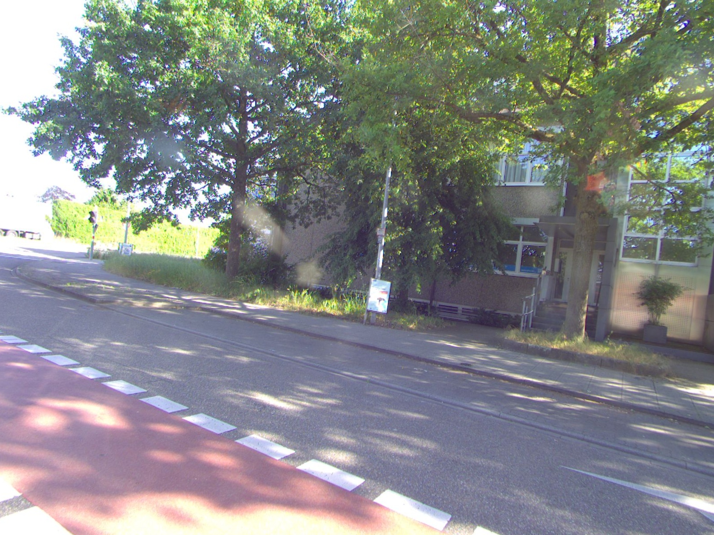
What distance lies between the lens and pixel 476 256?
1501cm

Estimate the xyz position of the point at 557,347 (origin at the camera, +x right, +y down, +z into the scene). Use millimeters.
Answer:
(4587, 1773, 10005)

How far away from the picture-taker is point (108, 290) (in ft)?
42.9

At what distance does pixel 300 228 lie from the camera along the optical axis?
25.1m

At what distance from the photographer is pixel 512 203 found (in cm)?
1909

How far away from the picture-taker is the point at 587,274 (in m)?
10.3

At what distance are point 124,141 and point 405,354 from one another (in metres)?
12.7

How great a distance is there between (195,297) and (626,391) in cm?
1179

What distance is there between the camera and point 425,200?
14.0 m

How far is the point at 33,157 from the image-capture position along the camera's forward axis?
14343 millimetres

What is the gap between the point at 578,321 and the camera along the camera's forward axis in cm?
1032

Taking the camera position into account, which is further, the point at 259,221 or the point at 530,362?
the point at 259,221

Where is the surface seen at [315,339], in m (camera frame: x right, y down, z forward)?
(-0.90, 1.52, 9.58)

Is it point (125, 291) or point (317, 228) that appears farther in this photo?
point (317, 228)

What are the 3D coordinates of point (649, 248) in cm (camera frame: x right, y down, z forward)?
(1227, -78, 1837)

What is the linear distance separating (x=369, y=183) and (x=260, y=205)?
377 inches

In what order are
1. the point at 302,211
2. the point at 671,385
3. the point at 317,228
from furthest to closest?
the point at 317,228, the point at 302,211, the point at 671,385

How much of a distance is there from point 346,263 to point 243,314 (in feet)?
13.7

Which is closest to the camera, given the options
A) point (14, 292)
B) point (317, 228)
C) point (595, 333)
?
point (14, 292)

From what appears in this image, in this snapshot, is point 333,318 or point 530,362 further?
point 333,318

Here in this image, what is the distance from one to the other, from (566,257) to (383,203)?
9.45 m

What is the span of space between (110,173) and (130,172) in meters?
4.08

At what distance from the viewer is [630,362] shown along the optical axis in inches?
355
